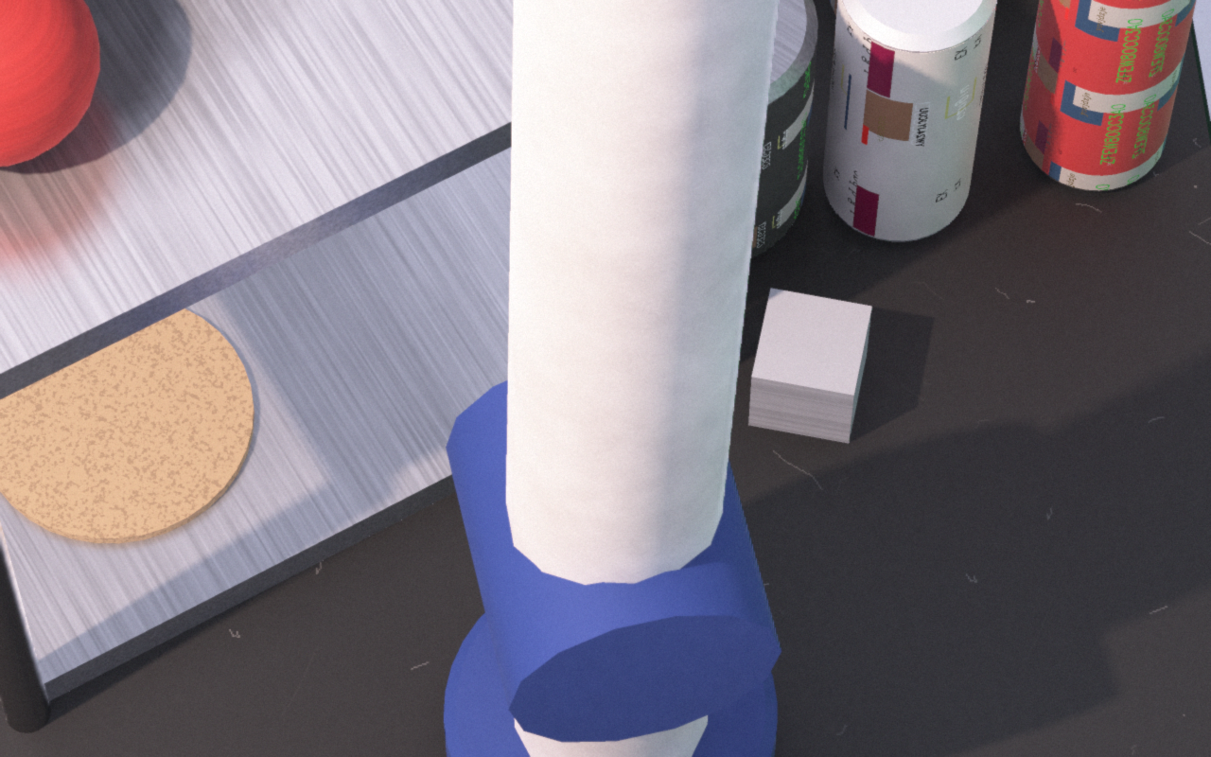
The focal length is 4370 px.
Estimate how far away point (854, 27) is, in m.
1.461
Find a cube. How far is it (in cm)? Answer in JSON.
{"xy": [809, 365], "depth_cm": 150.4}
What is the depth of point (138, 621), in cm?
148.1
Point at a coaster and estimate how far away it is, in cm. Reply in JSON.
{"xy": [130, 434], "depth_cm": 151.0}
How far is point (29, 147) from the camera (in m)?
1.294
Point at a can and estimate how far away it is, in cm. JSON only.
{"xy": [904, 113], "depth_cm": 148.7}
